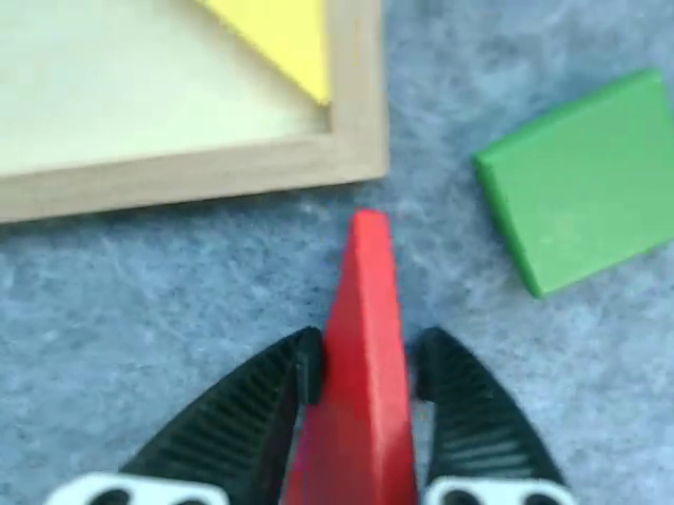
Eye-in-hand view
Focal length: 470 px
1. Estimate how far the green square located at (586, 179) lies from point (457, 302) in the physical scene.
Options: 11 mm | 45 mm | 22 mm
45 mm
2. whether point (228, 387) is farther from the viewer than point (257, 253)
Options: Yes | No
No
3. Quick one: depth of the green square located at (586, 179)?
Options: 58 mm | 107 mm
107 mm
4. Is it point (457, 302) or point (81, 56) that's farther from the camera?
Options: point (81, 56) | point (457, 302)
point (457, 302)
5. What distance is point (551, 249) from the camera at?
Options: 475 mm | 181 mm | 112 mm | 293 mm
112 mm
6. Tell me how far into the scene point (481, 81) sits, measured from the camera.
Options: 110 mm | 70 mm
110 mm
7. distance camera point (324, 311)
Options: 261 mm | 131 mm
131 mm
